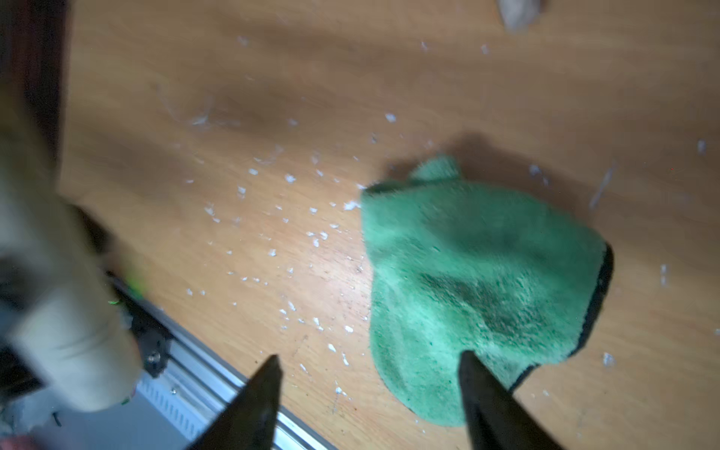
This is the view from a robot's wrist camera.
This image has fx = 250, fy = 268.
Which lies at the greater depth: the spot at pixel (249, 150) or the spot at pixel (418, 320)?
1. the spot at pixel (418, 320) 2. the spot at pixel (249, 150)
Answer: 2
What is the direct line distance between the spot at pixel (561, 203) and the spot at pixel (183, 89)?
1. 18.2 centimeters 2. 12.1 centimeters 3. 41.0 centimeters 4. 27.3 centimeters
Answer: 3
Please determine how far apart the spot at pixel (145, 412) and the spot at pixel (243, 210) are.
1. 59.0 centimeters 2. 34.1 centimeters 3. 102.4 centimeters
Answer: 2
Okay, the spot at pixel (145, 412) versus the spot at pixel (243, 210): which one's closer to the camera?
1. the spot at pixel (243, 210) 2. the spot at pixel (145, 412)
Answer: 1
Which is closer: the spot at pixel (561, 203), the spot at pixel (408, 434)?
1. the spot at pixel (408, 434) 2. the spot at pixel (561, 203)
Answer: 2
